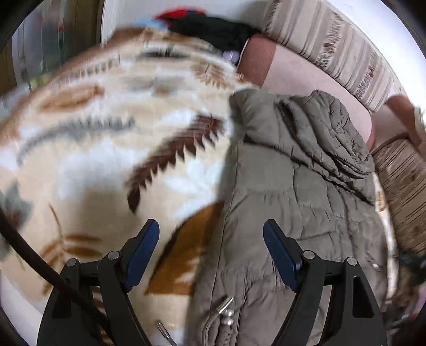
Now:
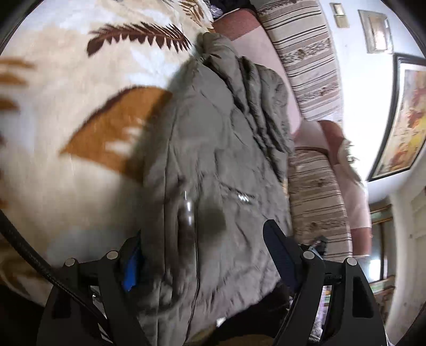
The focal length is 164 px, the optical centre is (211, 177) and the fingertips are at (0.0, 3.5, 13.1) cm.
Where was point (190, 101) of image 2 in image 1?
[236, 212]
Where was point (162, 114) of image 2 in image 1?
[213, 239]
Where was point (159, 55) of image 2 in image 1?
[196, 166]
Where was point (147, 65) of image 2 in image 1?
[189, 187]
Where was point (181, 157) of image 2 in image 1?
[226, 279]
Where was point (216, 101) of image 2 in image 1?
[268, 185]
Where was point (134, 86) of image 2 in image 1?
[183, 221]
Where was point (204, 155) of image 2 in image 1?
[255, 264]
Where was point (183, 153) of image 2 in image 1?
[228, 275]
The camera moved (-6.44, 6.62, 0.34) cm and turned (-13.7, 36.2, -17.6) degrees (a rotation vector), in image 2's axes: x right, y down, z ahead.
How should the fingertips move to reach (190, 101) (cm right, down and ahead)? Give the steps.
Same point in image 1: (236, 212)
Lens distortion: small
With the camera's turn undone = (236, 212) rotated by (13.7, -36.2, 17.6) degrees = (120, 162)
Parallax in x = 120 - 190 = -70 px
Pixels from centre = 120 - 211 = -91 px
Depth = (focal length * move right - pixels from centre * move ahead) / parallax = (164 * (-6.44) - (-91) * 0.34) / (-70) = (-1056.16 - (-30.94)) / (-70) = -1025.22 / (-70) = 14.6 cm
Right of the camera ~ -2.1 cm
Down from the camera ~ -7.4 cm
From the fingertips = (right, down, depth) - fingertips = (-2.1, -7.4, 14.6) - (0.0, 3.5, 13.1) = (-2.1, -10.9, 1.5) cm
Between the fingers? no
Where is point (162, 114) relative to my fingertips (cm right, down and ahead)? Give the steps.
Same point in image 1: (213, 239)
Lens distortion: small
With the camera's turn undone = (213, 239) rotated by (13.7, -36.2, 17.6) degrees = (81, 185)
Parallax in x = 81 - 162 = -81 px
Pixels from centre = 81 - 211 = -130 px
Depth = (focal length * move right - pixels from centre * move ahead) / parallax = (164 * (-6.44) - (-130) * 0.34) / (-81) = (-1056.16 - (-44.2)) / (-81) = -1011.96 / (-81) = 12.5 cm
Right of the camera ~ -4.1 cm
Down from the camera ~ -5.3 cm
From the fingertips = (right, down, depth) - fingertips = (-4.1, -5.3, 12.5) - (0.0, 3.5, 13.1) = (-4.1, -8.8, -0.6) cm
Between the fingers? no
